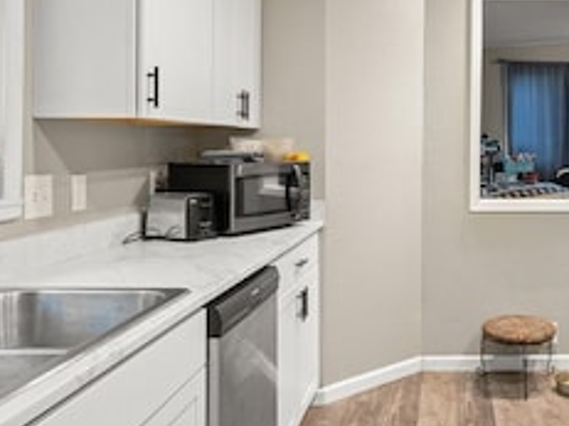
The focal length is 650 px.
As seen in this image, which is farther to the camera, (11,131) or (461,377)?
(461,377)

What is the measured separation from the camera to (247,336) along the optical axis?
2155mm

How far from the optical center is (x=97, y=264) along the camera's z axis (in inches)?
94.3

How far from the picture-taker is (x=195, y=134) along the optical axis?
3.68 metres

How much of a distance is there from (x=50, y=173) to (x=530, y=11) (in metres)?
4.34

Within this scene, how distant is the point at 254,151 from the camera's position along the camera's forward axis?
3.31 metres

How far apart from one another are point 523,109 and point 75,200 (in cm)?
571

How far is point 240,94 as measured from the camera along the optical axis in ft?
10.5

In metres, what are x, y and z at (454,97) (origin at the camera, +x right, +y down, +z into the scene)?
(0.96, -0.65, 3.53)

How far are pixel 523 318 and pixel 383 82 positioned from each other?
1.50m

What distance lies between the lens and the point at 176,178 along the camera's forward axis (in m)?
3.05

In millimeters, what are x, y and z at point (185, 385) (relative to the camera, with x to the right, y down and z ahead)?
(-212, 416, 1805)

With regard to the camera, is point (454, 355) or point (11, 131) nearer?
point (11, 131)

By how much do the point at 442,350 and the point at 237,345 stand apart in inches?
77.6

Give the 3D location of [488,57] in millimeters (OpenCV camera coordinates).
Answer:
(2403, -1830, 7248)

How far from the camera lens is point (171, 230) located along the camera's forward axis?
9.39 ft

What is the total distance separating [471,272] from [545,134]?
405 centimetres

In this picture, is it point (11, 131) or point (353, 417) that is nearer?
point (11, 131)

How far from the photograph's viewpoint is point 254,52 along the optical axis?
3.37 metres

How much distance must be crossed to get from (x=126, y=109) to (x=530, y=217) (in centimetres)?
225

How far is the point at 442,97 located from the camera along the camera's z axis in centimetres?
355
